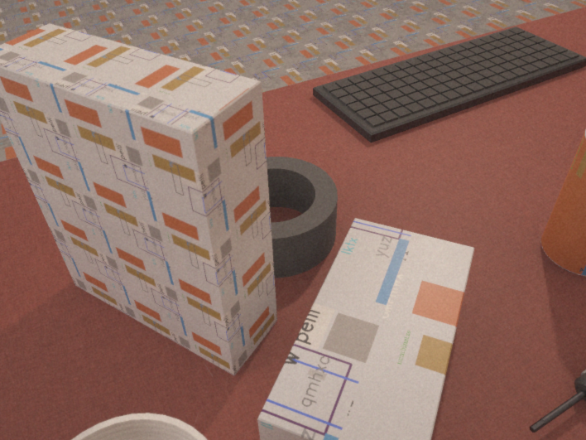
<question>What's the range from the camera to the box @ [369, 356]?</question>
<answer>The depth is 13.2 in.</answer>
<question>The keyboard @ [445, 81] or point [302, 418]: which one is nearer the camera?</question>
<answer>That would be point [302, 418].</answer>
<question>Estimate the distance between the camera and point [64, 294].</question>
<answer>Looks like 17.8 in.</answer>
<question>Find the depth of point [75, 425].</question>
<answer>I'd say 14.3 in.</answer>
<question>Of point [404, 279] and point [19, 171], which is a longer way from the camera?</question>
<answer>I think point [19, 171].</answer>
